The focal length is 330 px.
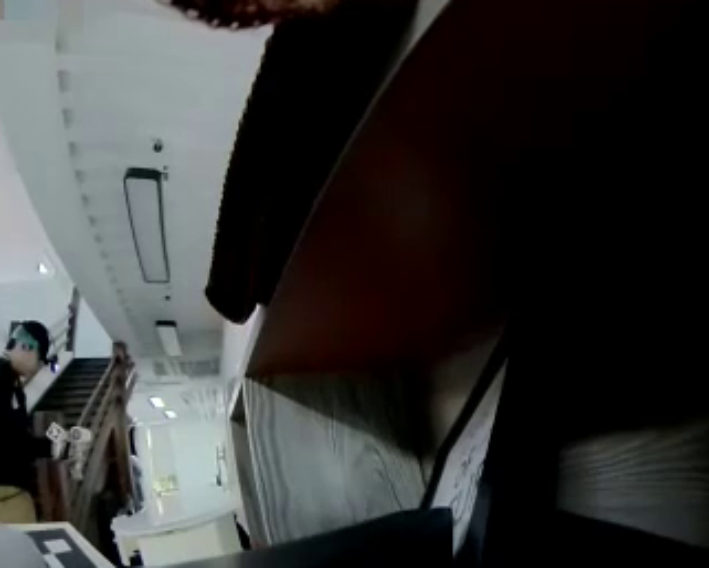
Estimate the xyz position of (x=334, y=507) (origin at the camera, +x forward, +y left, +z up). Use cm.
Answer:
(22.2, 2.5, -16.2)

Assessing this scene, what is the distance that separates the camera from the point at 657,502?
84 mm

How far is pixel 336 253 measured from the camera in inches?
4.72

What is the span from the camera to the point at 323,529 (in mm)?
212

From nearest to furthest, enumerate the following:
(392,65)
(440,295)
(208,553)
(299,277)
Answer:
(392,65)
(299,277)
(440,295)
(208,553)

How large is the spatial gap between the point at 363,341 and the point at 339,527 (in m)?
0.143

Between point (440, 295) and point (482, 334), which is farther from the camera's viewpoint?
point (482, 334)

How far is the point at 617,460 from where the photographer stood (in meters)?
0.107

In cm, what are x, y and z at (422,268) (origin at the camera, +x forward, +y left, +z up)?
(13.6, -2.7, 0.7)

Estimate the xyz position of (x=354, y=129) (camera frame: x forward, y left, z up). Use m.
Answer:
(0.076, 0.001, 0.034)

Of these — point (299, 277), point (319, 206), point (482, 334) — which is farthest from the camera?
point (482, 334)

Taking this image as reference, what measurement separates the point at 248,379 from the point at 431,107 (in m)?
0.228

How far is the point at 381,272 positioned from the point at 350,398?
164 millimetres

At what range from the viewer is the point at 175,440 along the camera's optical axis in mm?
4106

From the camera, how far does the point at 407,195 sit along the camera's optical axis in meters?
0.095

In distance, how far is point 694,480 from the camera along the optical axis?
71mm

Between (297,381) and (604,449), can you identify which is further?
(297,381)

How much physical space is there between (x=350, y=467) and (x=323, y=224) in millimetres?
208

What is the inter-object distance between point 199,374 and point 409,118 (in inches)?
202.38

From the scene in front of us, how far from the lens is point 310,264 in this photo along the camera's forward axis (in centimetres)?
12.5

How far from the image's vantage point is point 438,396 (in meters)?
0.247

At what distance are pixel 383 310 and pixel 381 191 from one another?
0.290ft

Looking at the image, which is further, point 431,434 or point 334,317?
point 431,434
